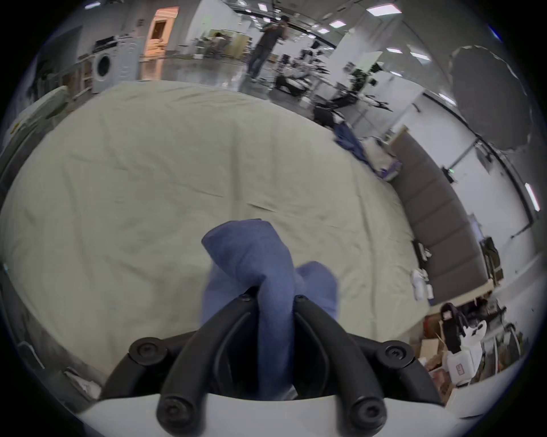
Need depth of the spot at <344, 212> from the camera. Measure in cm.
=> 47.7 cm
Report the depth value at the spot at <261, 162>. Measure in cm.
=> 43.4 cm
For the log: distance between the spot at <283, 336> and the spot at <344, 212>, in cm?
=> 46.4 cm
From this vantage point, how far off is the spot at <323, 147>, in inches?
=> 27.1 in
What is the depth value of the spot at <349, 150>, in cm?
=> 84.1 cm
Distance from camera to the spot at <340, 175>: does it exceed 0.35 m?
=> yes
